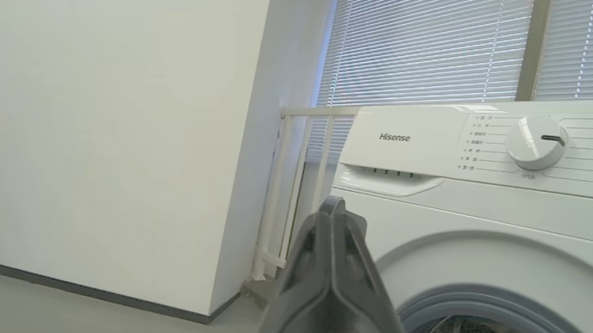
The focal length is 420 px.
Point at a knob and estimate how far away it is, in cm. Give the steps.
Location: (537, 140)
Endpoints: (518, 163), (556, 121)
Size in pixels = √((556 − 518)² + (163 − 121)²) = 57 px
True size ≈ 5.1 cm
Distance = focal length × true size / size in pixels = 420 × 5.1 / 57 = 37.6 cm
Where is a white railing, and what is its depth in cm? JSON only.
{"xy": [277, 228], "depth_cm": 179.5}
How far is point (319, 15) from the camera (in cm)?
190.6
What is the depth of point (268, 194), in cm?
183.7
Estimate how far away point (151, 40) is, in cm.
155.0
